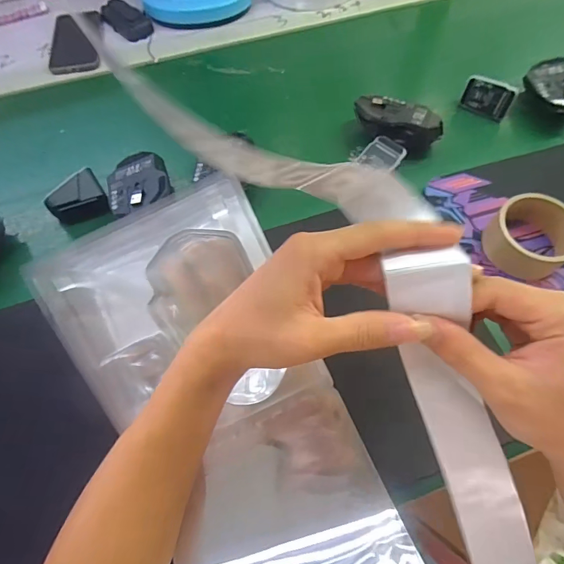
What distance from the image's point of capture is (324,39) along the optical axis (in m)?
0.74

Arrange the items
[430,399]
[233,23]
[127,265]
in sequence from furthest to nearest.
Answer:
[233,23] → [127,265] → [430,399]

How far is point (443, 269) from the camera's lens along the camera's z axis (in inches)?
8.16

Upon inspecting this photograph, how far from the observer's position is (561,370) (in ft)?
0.65

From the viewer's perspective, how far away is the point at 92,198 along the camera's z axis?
48.1 centimetres

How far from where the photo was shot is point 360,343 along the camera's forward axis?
0.688 feet

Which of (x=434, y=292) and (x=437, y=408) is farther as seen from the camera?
(x=437, y=408)

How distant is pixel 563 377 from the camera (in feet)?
0.65

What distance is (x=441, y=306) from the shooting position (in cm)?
21.6

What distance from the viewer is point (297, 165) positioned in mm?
198

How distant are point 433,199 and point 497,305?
316 millimetres

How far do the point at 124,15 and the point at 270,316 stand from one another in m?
0.71

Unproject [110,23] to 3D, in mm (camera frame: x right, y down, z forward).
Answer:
(-300, -450, 698)

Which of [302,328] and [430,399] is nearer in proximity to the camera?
[302,328]

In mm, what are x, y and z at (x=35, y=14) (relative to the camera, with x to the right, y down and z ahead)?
(-445, -481, 720)

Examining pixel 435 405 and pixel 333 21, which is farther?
pixel 333 21

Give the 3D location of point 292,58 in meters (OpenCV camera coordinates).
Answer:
(0.018, -0.406, 0.731)

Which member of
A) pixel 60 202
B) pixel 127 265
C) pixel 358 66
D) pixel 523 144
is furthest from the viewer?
pixel 358 66

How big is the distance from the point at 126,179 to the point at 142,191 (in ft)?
0.13

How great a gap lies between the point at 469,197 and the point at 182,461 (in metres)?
0.45

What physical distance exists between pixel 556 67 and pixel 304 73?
40.4 centimetres

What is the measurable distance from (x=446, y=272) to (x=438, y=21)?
32.20 inches

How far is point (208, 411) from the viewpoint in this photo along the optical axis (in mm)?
237
